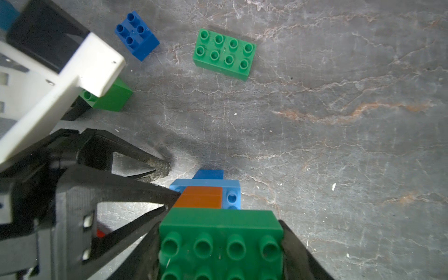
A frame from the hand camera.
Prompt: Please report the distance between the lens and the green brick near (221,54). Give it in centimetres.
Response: ~16.9cm

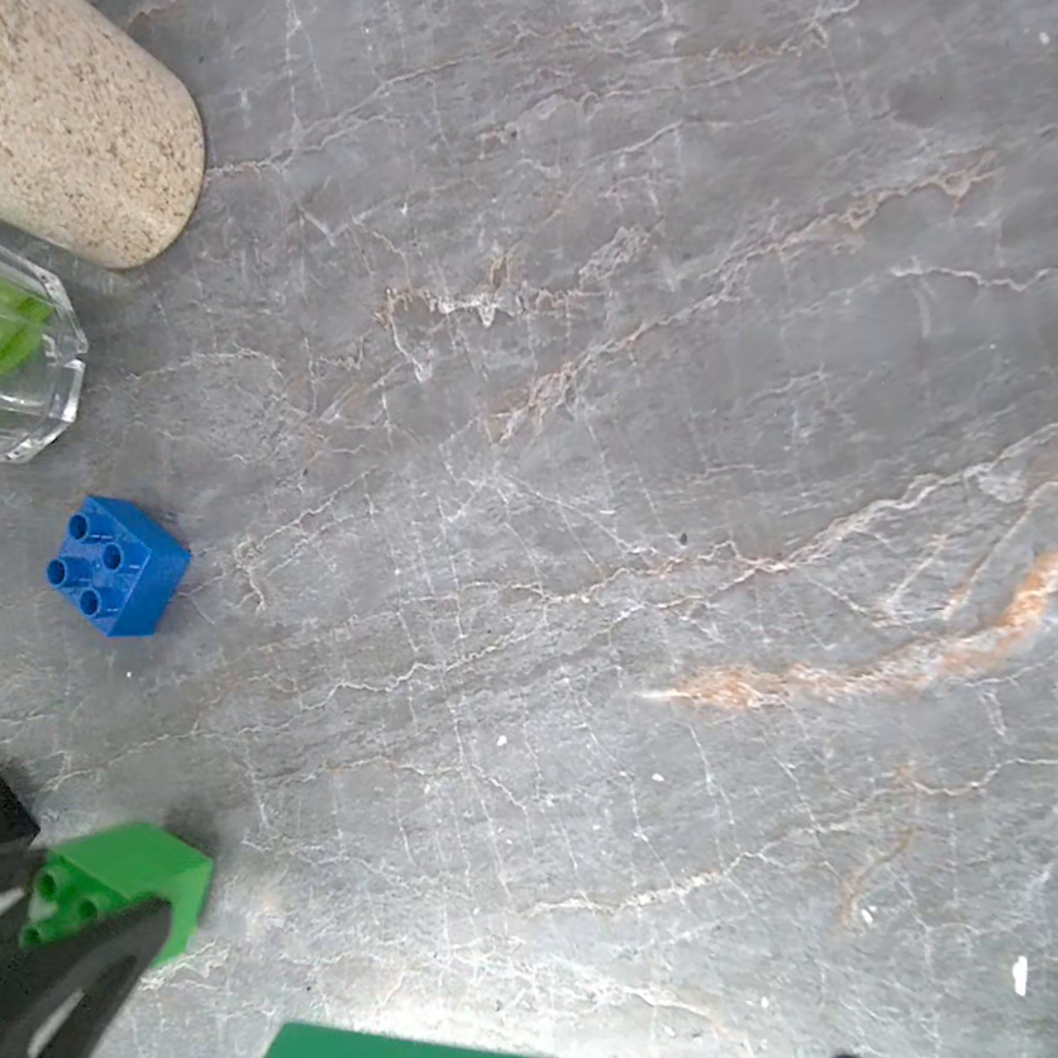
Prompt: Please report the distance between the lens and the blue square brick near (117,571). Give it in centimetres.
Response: ~26.6cm

